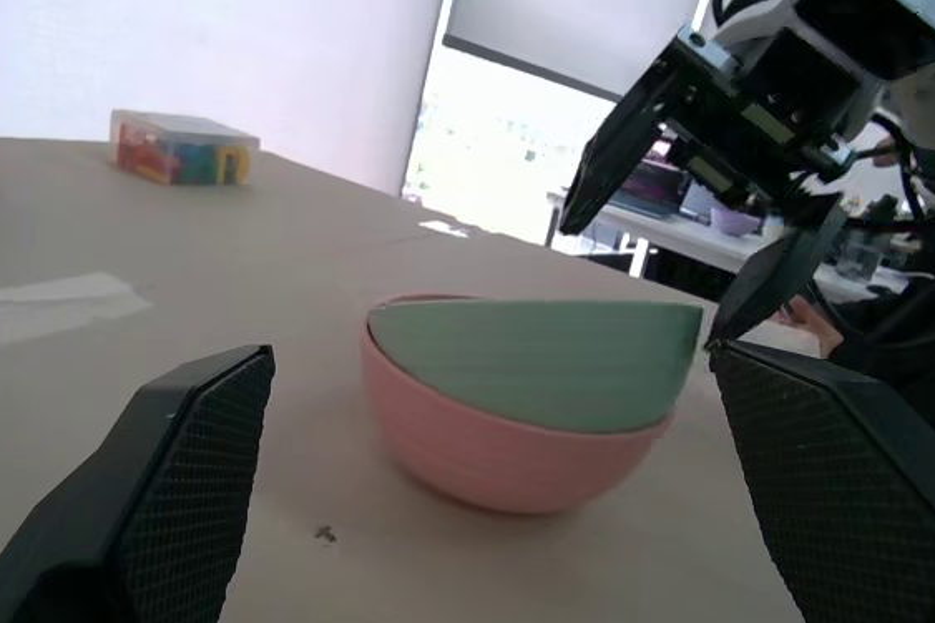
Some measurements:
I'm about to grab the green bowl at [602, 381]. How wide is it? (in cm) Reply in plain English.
The green bowl at [602, 381] is roughly 4.3 cm across.
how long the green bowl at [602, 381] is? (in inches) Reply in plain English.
The actual length of the green bowl at [602, 381] is close to 4.0 in.
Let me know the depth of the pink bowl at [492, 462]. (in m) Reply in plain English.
The estimated depth of the pink bowl at [492, 462] from the camera is 0.233 m.
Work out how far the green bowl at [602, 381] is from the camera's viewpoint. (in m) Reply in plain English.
In camera coordinates, the green bowl at [602, 381] has a depth of 0.221 m.
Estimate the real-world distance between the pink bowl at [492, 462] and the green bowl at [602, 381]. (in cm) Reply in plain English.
Measured point to point, the pink bowl at [492, 462] and the green bowl at [602, 381] are 4.8 cm apart.
